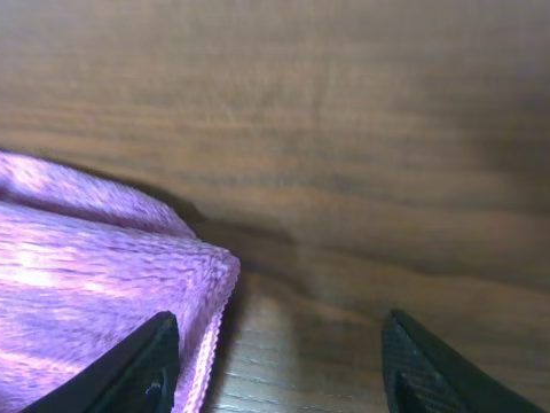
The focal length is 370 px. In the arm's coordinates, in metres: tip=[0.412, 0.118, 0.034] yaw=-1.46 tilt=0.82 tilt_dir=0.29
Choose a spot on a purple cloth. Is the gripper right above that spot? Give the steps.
Purple cloth: at (55, 256)
Going straight down, the gripper lands at: (298, 344)
Gap right in the image ≈ -0.096 m
Gap up in the image ≈ 0.032 m
Image right, in the arm's axes = (cos(yaw), sin(yaw)) = (cos(-1.46), sin(-1.46)) = (0.111, -0.994)
Image up, in the arm's axes = (-sin(yaw), cos(yaw)) = (0.994, 0.111)
Move = gap right × image right + gap up × image up = -0.096 × (0.111, -0.994) + 0.032 × (0.994, 0.111) = (0.021, 0.099) m
Target = tip + move = (0.412, 0.118) + (0.021, 0.099) = (0.433, 0.217) m
Distance to move = √(0.021² + 0.099²) = 0.101 m
Lined up (within 0.02 m)? 0.101 ≥ 0.02, so no
